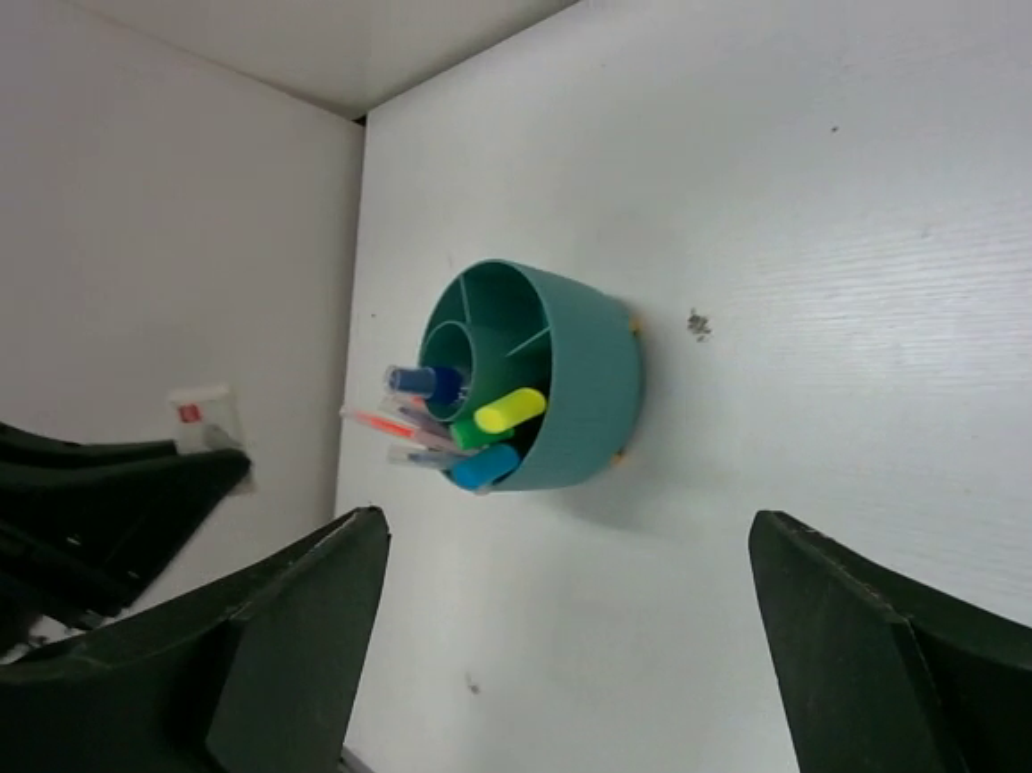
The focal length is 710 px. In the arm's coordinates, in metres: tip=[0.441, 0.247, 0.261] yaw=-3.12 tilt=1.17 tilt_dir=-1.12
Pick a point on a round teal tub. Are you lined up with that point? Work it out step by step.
Round teal tub: at (509, 322)
Going straight down, the gripper lands at: (959, 519)
Error right in the image ≈ -0.251 m
Error up in the image ≈ 0.135 m
Image right, in the arm's axes = (cos(yaw), sin(yaw)) = (cos(-3.12), sin(-3.12)) = (-1.000, -0.022)
Image up, in the arm's axes = (-sin(yaw), cos(yaw)) = (0.022, -1.000)
Move = error right * image right + error up * image up = -0.251 * (-1.000, -0.022) + 0.135 * (0.022, -1.000) = (0.254, -0.129) m
Target = tip + move = (0.441, 0.247) + (0.254, -0.129) = (0.695, 0.118) m
Distance to move = sqrt(0.254^2 + (-0.129)^2) = 0.285 m
Lined up (within 0.02 m)? 0.285 >= 0.02, so no
